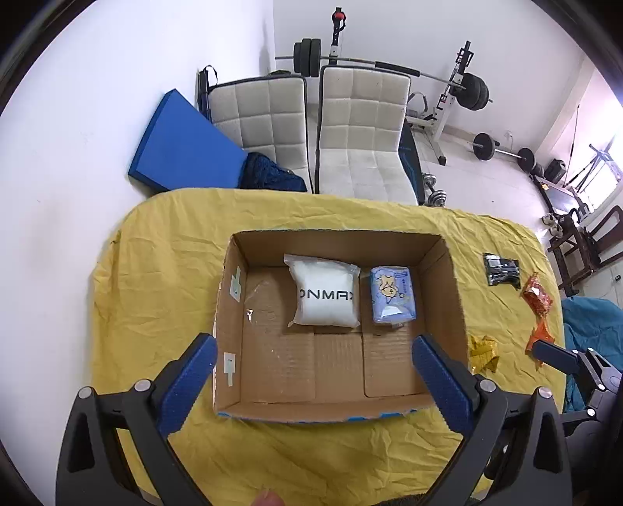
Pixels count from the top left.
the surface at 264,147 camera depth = 86.0 cm
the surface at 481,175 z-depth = 164.0 cm
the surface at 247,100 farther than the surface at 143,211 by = 24.9 cm
